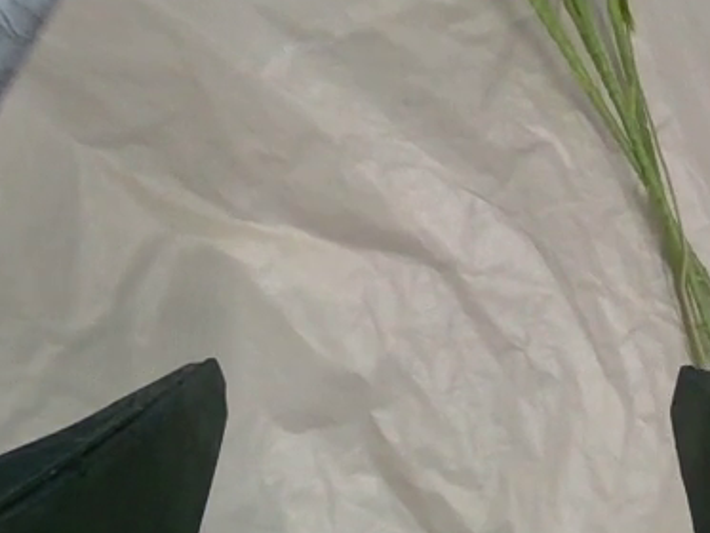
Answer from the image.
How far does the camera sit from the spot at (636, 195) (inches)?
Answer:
15.3
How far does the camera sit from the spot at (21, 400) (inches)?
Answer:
10.8
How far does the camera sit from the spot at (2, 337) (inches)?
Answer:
10.8
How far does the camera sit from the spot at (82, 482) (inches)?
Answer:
3.8
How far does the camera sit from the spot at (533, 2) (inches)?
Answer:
13.7
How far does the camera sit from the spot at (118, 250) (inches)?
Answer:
11.4
